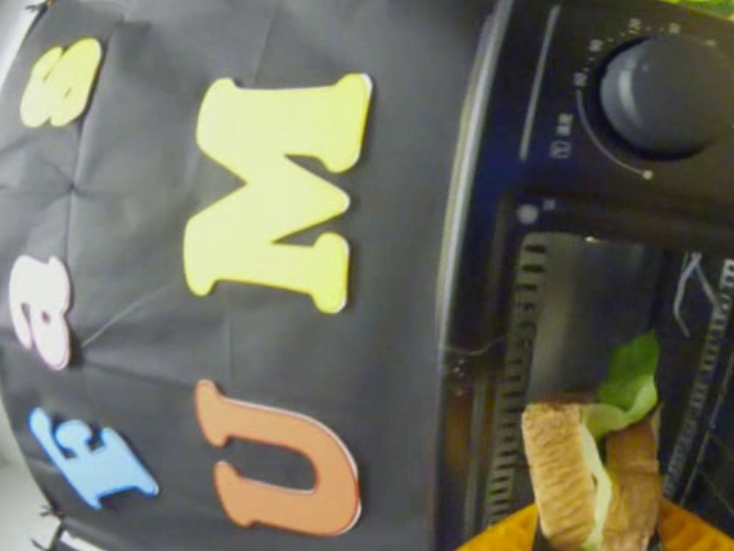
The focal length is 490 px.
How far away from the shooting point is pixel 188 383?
77.0cm

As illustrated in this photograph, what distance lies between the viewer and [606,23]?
10.2 centimetres

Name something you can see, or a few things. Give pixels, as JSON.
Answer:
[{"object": "green lettuce leaf", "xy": [594, 484]}]

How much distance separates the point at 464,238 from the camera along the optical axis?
0.12 meters

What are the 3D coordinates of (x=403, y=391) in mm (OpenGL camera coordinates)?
(44, -177, -653)

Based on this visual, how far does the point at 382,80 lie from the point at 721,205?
0.60 meters

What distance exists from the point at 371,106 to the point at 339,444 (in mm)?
538

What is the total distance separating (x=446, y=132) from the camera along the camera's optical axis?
609 mm

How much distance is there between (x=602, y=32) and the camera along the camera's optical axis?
10.2cm

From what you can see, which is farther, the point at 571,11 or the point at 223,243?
the point at 223,243

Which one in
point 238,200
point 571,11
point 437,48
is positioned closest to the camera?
point 571,11

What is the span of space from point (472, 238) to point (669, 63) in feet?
0.23

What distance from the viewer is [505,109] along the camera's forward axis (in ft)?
0.36

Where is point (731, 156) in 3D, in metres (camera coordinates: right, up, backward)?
(0.092, 0.040, -0.100)

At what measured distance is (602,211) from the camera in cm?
11.2

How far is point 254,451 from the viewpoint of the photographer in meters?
0.74

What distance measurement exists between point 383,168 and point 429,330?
24.8 centimetres

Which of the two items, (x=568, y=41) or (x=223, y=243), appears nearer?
(x=568, y=41)
